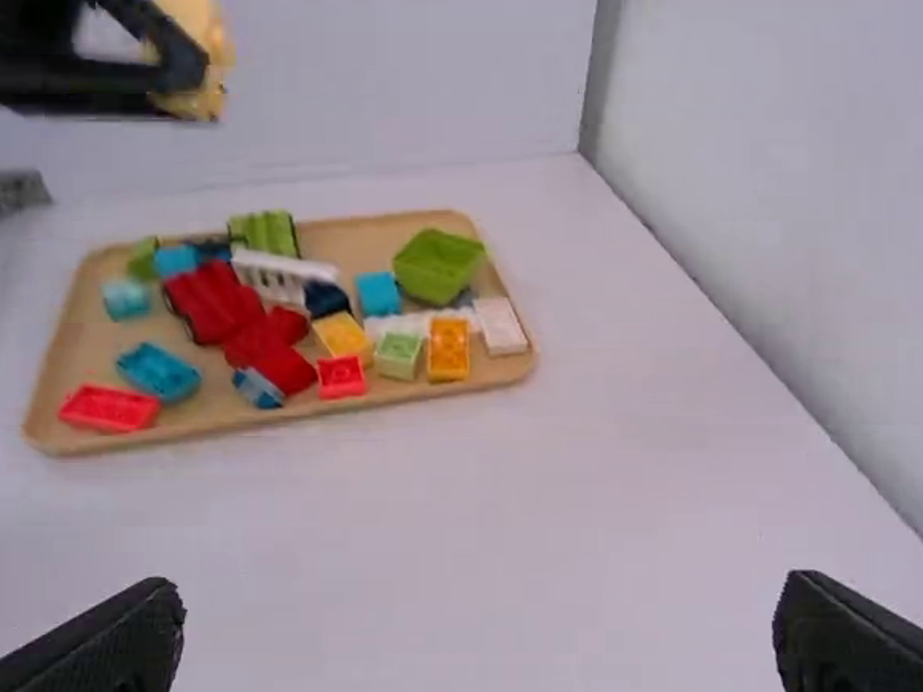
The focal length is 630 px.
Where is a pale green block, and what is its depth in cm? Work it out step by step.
Pixel: (398, 357)
Edges: (377, 350), (419, 359)
Size in pixels = sqrt((419 - 377)**2 + (359 - 350)**2) = 43 px
Real size ~ 3.4 cm
Depth = focal length * real size / size in pixels = 630 * 3.4 / 43 = 49.8 cm
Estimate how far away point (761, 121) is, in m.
0.53
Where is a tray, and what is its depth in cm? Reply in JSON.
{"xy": [362, 245], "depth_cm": 63.4}
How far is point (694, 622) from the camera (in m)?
0.36
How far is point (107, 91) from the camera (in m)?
0.24
